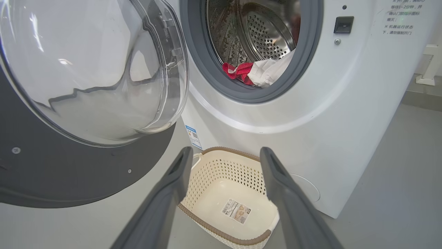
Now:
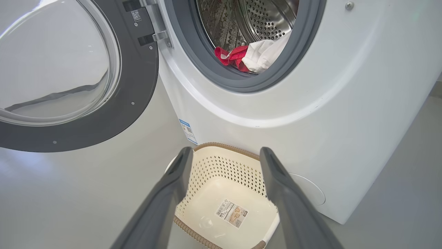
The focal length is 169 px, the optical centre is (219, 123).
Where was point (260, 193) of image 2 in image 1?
[262, 192]
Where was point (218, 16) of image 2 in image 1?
[222, 33]
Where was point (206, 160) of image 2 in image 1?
[212, 163]
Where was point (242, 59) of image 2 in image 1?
[248, 74]
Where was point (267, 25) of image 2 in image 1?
[266, 41]
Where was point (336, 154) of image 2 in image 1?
[328, 155]
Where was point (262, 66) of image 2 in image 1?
[266, 81]
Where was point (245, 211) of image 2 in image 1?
[248, 209]
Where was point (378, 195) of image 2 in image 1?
[366, 194]
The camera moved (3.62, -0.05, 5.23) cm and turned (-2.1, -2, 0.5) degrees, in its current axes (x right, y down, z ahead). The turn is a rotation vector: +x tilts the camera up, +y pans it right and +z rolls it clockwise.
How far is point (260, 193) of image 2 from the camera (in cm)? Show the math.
Match in image 1: (262, 192)
Lens distortion: small
With the camera's turn undone = (262, 192) rotated by (2.1, 2, -0.5) degrees = (268, 185)
Parallax in x = 268 - 260 = 8 px, too small to triangulate
Estimated depth ≈ 46.1 cm
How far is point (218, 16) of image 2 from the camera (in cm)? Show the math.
Match in image 1: (222, 33)
Lens distortion: small
With the camera's turn undone = (222, 33) rotated by (2.1, 2, -0.5) degrees = (227, 25)
Parallax in x = 227 - 218 = 9 px, too small to triangulate
Estimated depth ≈ 47.8 cm
